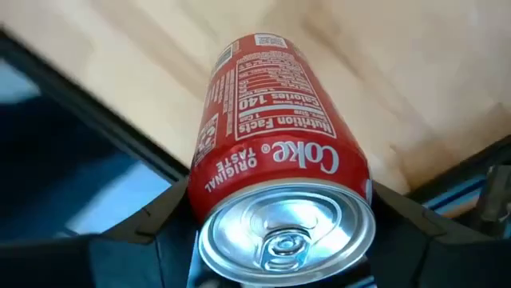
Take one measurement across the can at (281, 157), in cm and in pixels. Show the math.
Real size ≈ 5.3 cm
Endpoints: (190, 176), (357, 143)
Apparent size = √((357 − 190)² + (176 − 143)²) = 170 px
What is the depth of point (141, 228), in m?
0.06
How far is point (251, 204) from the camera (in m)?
0.07
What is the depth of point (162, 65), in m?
0.22
